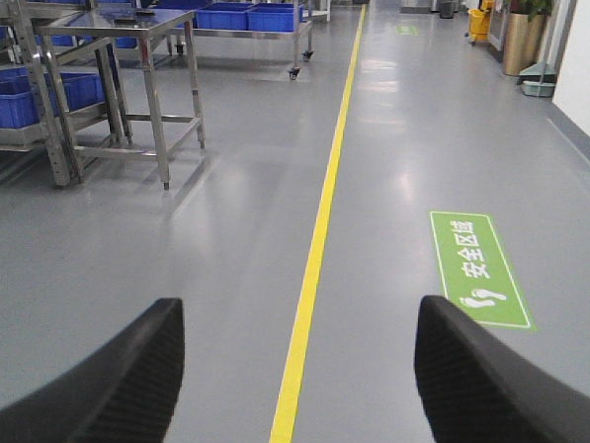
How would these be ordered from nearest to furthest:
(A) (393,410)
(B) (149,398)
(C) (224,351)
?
(B) (149,398) → (A) (393,410) → (C) (224,351)

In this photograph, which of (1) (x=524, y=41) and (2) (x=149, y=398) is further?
(1) (x=524, y=41)

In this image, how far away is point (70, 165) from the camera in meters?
2.569

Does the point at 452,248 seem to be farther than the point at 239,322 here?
Yes

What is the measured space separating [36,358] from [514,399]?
154.5 cm

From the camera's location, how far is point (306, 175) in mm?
2688

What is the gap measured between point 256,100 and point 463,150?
1.699 metres

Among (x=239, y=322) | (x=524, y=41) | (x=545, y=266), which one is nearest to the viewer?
(x=239, y=322)

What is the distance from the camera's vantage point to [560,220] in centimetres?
228.7

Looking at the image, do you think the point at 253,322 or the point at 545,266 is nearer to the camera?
the point at 253,322

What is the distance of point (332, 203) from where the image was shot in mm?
2407

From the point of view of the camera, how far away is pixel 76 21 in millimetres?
2242

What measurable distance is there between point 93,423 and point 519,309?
1.880 metres

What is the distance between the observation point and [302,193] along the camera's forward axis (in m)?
2.500

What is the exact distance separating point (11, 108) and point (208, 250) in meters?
1.107

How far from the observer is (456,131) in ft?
10.858

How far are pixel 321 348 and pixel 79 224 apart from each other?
51.56 inches

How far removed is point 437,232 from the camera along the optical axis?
217.2 centimetres

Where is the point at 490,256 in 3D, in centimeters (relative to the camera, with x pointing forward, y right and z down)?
(201.6, 80.4, 14.4)

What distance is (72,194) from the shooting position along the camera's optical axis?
2492 millimetres

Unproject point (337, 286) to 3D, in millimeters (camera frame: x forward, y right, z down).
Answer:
(1838, 159, 243)

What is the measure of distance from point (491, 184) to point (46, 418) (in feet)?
9.094

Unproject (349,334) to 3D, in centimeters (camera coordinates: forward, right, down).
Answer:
(161.3, 17.8, 37.2)
